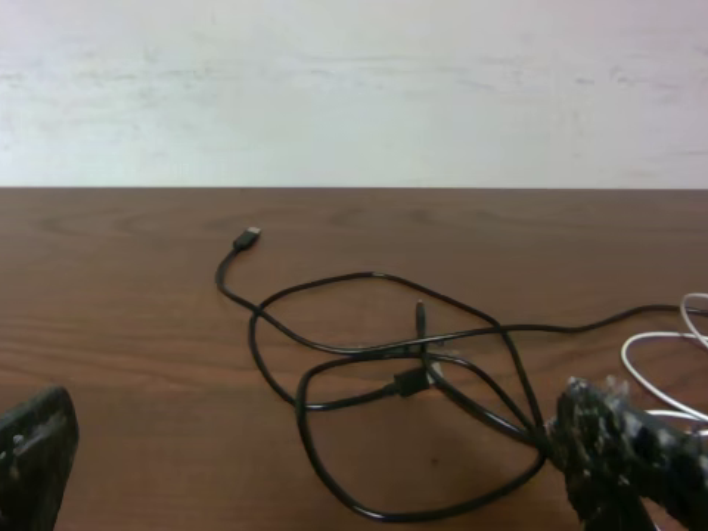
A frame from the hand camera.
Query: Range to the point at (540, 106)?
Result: 566 millimetres
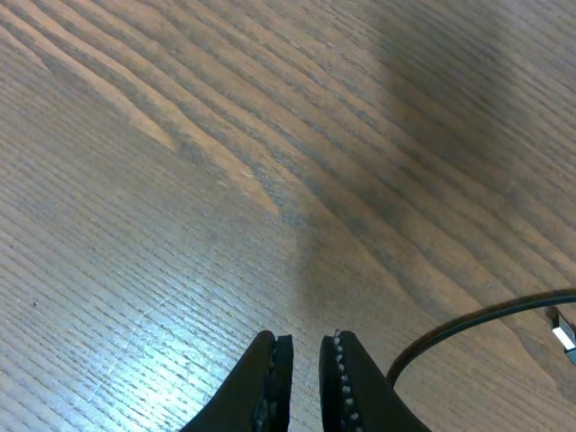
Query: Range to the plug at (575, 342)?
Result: 182 millimetres
